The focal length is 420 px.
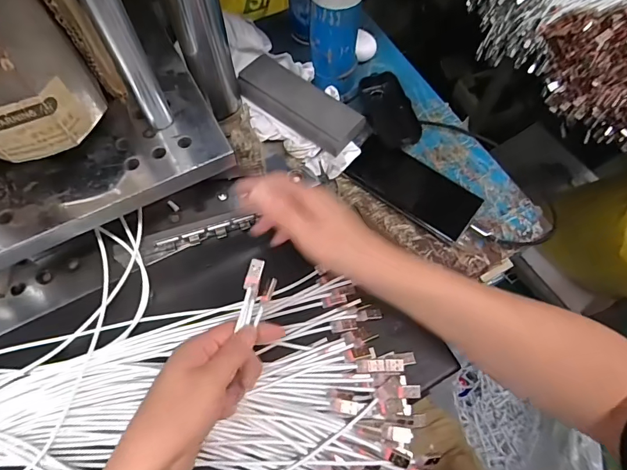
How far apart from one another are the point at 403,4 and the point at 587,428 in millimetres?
1663

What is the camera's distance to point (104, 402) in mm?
386

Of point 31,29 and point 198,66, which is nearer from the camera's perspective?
point 31,29

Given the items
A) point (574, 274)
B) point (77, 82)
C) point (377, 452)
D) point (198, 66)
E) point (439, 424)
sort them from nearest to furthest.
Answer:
point (77, 82) < point (377, 452) < point (198, 66) < point (439, 424) < point (574, 274)

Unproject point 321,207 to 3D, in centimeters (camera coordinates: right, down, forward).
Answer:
(0.7, -2.5, 37.5)

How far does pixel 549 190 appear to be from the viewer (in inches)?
57.81

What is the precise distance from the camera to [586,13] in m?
0.581

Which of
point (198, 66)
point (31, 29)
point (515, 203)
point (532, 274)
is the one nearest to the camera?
point (31, 29)

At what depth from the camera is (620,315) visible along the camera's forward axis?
1361 mm

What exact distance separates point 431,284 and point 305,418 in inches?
6.66

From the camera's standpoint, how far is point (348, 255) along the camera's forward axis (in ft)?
1.207

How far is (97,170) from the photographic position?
0.374 metres

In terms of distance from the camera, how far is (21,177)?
36.7 cm

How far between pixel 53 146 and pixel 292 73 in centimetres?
29.6

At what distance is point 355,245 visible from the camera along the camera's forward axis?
0.365 m

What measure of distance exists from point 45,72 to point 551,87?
69.4cm

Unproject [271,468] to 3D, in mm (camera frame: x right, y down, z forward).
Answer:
(-39, 213, 380)

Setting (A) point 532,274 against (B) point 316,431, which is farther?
(A) point 532,274

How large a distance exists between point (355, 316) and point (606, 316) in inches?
52.18

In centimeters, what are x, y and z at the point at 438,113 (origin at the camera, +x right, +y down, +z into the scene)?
(16.6, -16.1, 54.9)

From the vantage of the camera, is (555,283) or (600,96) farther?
(555,283)

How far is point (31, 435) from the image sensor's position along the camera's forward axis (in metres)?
0.371

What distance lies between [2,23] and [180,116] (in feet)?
0.506
